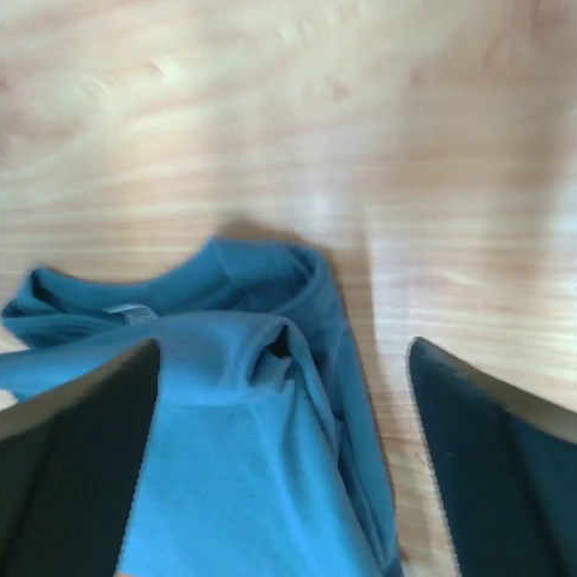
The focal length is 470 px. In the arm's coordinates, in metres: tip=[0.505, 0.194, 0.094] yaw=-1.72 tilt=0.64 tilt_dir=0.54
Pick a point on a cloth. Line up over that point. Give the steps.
Cloth: at (263, 480)
Where the gripper would land: (355, 277)
Offset right in the picture ≈ -0.030 m
Offset up in the picture ≈ -0.101 m
Picture right, in the arm's axes = (cos(yaw), sin(yaw)) = (cos(-1.72), sin(-1.72)) = (-0.149, -0.989)
Picture up, in the arm's axes = (-sin(yaw), cos(yaw)) = (0.989, -0.149)
Move = offset right × picture right + offset up × picture up = -0.030 × (-0.149, -0.989) + (-0.101) × (0.989, -0.149) = (-0.095, 0.045) m
Goal = tip + move = (0.505, 0.194) + (-0.095, 0.045) = (0.410, 0.239) m
Length of the move = √((-0.095)² + 0.045²) = 0.105 m
Lined up before moving (within 0.02 m)? 0.105 ≥ 0.02, so no
